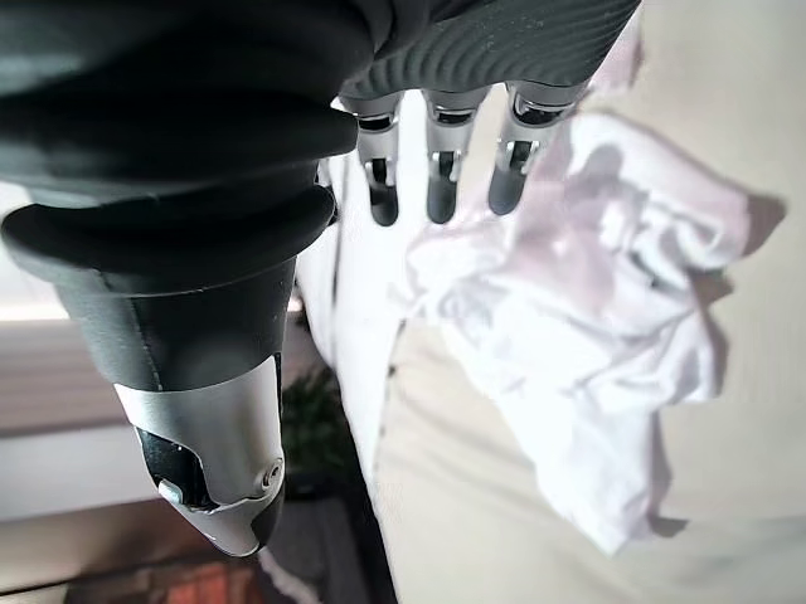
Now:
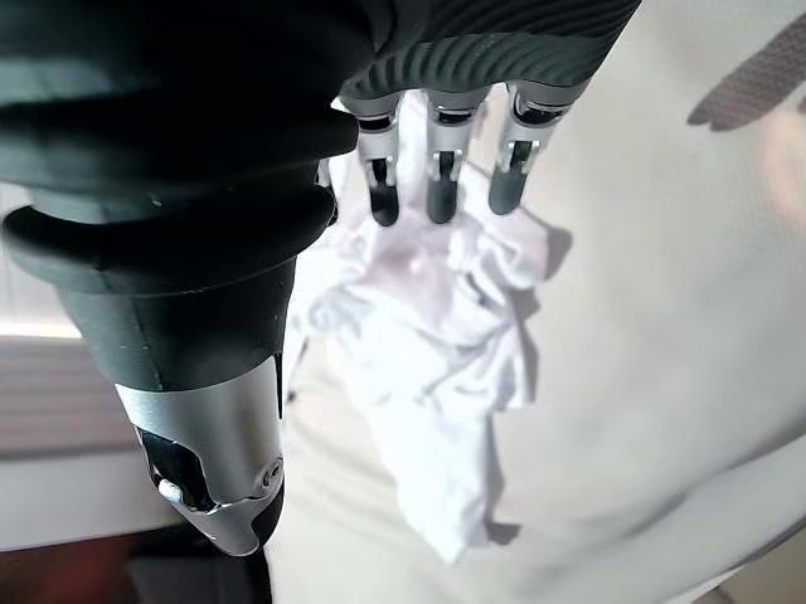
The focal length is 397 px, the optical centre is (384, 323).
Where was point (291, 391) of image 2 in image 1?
[391, 365]
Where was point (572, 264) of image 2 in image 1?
[782, 237]
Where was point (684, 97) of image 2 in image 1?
out of view
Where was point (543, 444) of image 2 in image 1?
[728, 440]
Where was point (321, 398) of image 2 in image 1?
[428, 373]
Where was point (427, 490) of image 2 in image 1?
[578, 481]
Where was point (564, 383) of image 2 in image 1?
[763, 375]
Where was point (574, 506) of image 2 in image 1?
[764, 505]
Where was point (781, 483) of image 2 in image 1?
out of view
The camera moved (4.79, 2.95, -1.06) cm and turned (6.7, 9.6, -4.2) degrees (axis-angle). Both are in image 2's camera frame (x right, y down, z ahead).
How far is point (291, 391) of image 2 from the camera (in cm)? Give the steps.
Same point in image 1: (391, 365)
Lens distortion: small
With the camera's turn undone = (391, 365) rotated by (-6.7, -9.6, 4.2) degrees = (319, 412)
Parallax in x = 319 - 291 = 28 px
Pixels from centre = 319 - 384 = -65 px
Depth = (focal length * move right - pixels from centre * move ahead) / parallax = (397 * 4.79 - (-65) * (-1.06)) / 28 = (1901.63 - 68.9) / 28 = 1832.73 / 28 = 65.5 cm
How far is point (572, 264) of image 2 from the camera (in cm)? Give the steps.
Same point in image 1: (782, 237)
Lens distortion: small
With the camera's turn undone = (782, 237) rotated by (-6.7, -9.6, 4.2) degrees = (666, 316)
Parallax in x = 666 - 572 = 94 px
Pixels from centre = 666 - 384 = 282 px
Depth = (focal length * move right - pixels from centre * move ahead) / parallax = (397 * 4.79 - 282 * (-1.06)) / 94 = (1901.63 - (-298.92)) / 94 = 2200.55 / 94 = 23.4 cm
